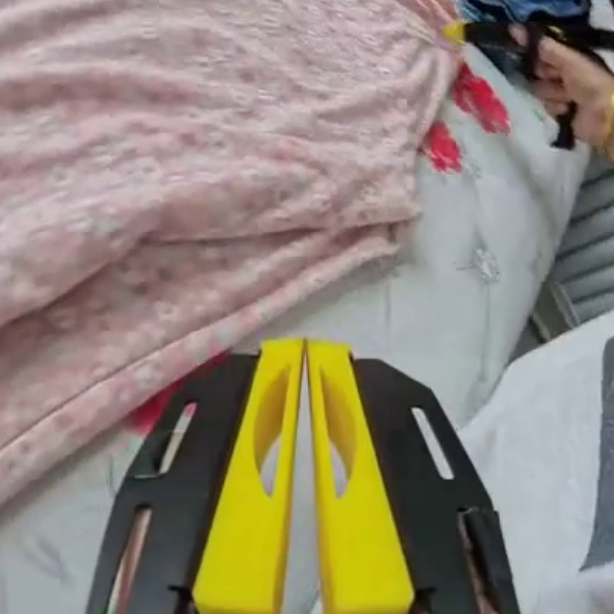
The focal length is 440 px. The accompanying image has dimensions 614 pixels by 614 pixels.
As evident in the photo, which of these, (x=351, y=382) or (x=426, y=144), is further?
(x=426, y=144)

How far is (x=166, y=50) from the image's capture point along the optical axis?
0.828 ft

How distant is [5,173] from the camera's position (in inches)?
6.97

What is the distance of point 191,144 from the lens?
0.238m

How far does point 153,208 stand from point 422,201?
0.218 meters

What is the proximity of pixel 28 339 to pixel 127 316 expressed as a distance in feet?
0.149

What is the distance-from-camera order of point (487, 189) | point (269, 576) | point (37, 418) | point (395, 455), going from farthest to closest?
point (487, 189), point (37, 418), point (395, 455), point (269, 576)

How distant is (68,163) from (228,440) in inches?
7.13

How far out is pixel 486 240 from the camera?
0.371 meters

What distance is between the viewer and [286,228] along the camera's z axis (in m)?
0.246

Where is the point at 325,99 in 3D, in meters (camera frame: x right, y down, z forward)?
(0.014, -0.159, 0.316)

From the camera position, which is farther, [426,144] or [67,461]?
[426,144]

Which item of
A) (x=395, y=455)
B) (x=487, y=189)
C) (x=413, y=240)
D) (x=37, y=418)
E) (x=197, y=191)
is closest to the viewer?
(x=395, y=455)

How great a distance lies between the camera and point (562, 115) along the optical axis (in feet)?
1.202

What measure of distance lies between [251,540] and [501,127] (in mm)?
552

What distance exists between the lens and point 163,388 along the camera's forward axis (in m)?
0.190

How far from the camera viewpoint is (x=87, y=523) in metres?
0.151

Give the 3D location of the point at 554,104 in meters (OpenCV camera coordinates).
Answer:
(0.240, -0.203, 0.365)

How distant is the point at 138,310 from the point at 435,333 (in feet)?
0.642

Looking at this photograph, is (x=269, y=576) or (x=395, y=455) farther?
(x=395, y=455)

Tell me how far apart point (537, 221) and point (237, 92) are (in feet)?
1.154

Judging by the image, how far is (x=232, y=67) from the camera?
0.910 feet

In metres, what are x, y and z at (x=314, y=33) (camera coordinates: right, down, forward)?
(0.006, -0.242, 0.346)
